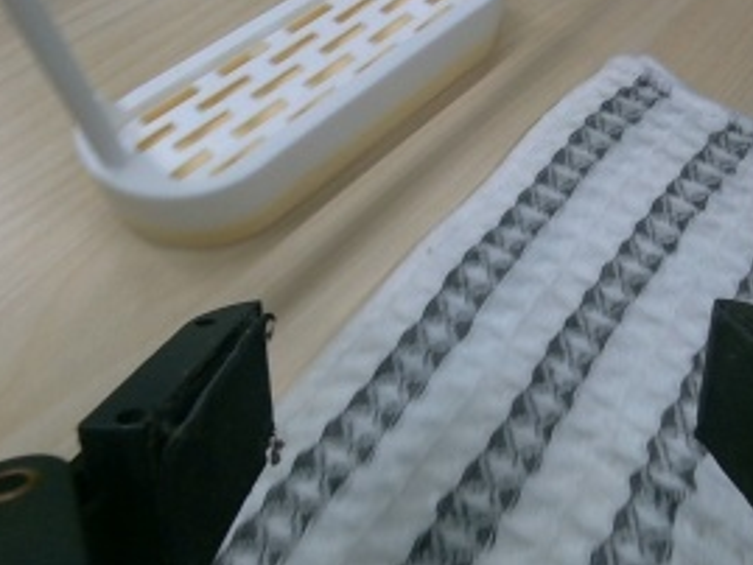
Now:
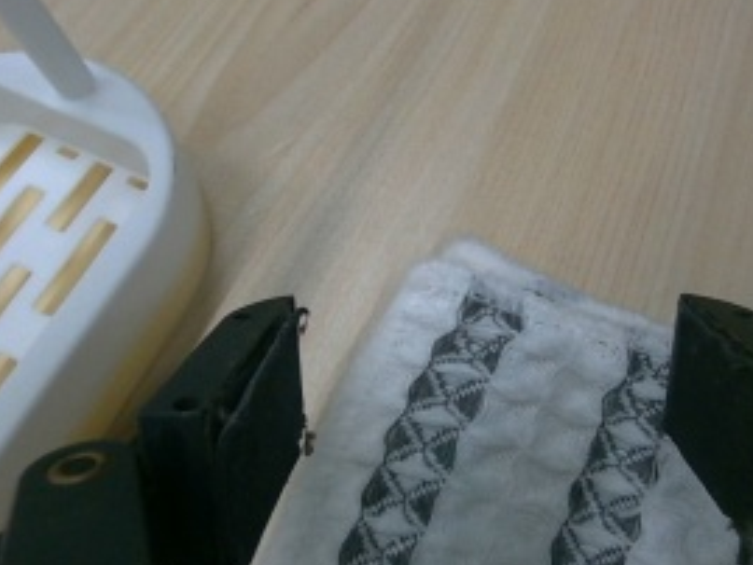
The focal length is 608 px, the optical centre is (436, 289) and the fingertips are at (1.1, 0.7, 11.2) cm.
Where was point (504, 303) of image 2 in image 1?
[660, 85]
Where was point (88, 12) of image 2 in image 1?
out of view
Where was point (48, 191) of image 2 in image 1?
out of view
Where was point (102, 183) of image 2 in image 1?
out of view
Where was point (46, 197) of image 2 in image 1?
out of view
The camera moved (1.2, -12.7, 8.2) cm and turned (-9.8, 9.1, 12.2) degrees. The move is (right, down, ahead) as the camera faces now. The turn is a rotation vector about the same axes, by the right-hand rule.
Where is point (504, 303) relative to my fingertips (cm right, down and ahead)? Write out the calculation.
Same point in image 1: (660, 85)
Lens distortion: small
With the camera's turn undone = (660, 85) rotated by (9.8, -9.1, -12.2) degrees = (509, -63)
Shift in y = -63 - 303 = -366 px
Pixels from centre = -63 - 289 = -352 px
Depth = (focal length * move down - pixels from centre * move ahead) / shift = (608 * (-12.7) - (-352) * 8.2) / (-366) = (-7721.6 - (-2886.4)) / (-366) = -4835.2 / (-366) = 13.2 cm
Right of the camera = (x - centre x) * depth / focal length = (504 - 436) * 13.2 / 608 = 1.5 cm
Down from the camera = (y - centre y) * depth / focal length = (303 - 289) * 13.2 / 608 = 0.3 cm
From the fingertips = (right, down, depth) - fingertips = (1.5, 0.3, 13.2) - (1.1, 0.7, 11.2) = (0.4, -0.4, 2.0) cm
Would the fingertips close on that exact spot? no
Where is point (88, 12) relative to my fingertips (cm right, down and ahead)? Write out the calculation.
Same point in image 1: out of view, so can't triangulate
Estimated depth: about 16.2 cm
Right of the camera: about -9.4 cm
Down from the camera: about -7.5 cm
From the fingertips = (right, down, depth) - fingertips = (-9.4, -7.5, 16.2) - (1.1, 0.7, 11.2) = (-10.5, -8.2, 5.0) cm
Would the fingertips close on that exact spot? no
